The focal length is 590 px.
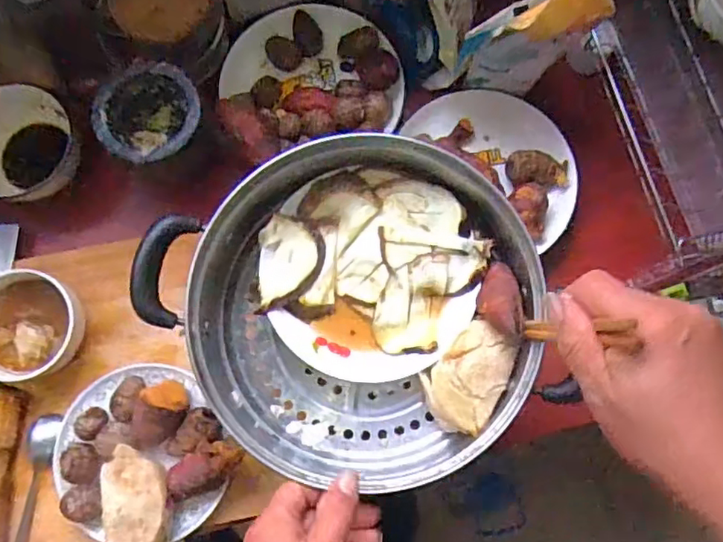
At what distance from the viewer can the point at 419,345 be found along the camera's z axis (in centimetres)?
50.6

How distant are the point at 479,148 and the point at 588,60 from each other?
0.149 m

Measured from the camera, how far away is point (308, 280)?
51.6cm

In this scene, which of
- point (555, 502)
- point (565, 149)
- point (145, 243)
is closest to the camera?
point (145, 243)

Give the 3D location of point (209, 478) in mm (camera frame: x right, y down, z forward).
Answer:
(-140, 191, 544)

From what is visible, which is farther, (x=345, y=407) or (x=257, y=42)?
(x=257, y=42)

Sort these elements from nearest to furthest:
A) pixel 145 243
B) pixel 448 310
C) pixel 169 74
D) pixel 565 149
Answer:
1. pixel 145 243
2. pixel 448 310
3. pixel 169 74
4. pixel 565 149

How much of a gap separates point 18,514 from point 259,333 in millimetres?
305

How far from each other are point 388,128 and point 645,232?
303 mm

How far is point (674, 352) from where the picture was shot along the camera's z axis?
297mm

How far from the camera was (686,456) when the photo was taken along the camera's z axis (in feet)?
0.942

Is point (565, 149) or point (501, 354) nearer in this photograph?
point (501, 354)

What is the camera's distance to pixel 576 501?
4.412 ft

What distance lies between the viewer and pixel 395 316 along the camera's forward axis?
51.2 centimetres

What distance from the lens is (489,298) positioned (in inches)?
18.79

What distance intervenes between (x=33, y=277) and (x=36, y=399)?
0.124 m

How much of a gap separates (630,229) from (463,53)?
0.869 ft

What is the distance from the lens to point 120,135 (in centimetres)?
58.3

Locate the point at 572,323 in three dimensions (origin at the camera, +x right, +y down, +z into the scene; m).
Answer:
(0.121, 0.030, 0.336)

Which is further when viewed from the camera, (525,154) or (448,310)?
(525,154)

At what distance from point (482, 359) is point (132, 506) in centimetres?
32.8

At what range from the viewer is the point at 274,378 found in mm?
530

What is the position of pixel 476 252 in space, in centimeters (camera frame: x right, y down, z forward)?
(9.9, -1.6, 50.7)
